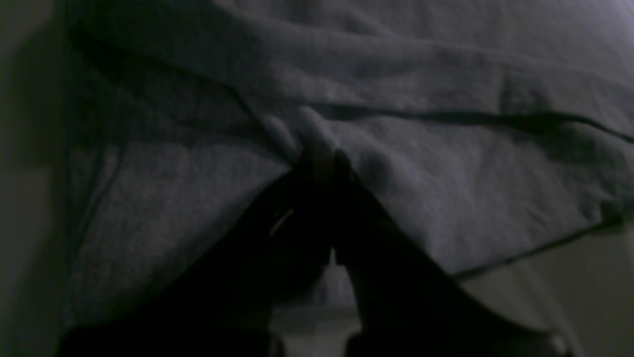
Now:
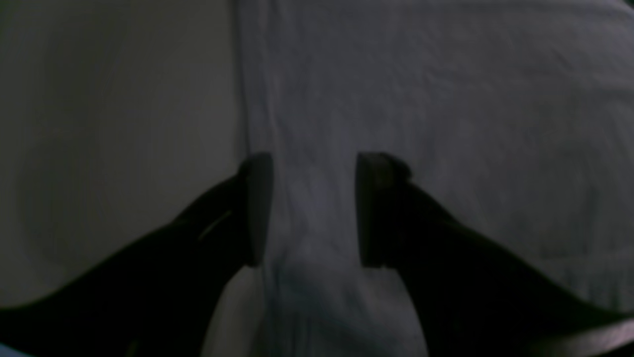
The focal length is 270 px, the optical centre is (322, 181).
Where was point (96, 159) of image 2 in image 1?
out of view
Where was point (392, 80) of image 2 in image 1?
out of view
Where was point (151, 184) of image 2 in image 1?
out of view
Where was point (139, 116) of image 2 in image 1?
out of view
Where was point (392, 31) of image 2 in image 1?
out of view
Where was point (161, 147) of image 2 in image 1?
out of view
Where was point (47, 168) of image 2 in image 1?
out of view
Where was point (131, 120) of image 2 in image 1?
out of view
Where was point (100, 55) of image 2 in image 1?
out of view
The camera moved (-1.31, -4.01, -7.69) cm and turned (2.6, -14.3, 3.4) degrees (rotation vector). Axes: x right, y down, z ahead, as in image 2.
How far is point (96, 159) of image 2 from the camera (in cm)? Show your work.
In image 1: out of view, so can't triangulate
Depth by eye ≈ 19.3 cm
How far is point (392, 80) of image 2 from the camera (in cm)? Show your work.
In image 1: out of view, so can't triangulate
Depth by eye ≈ 20.9 cm
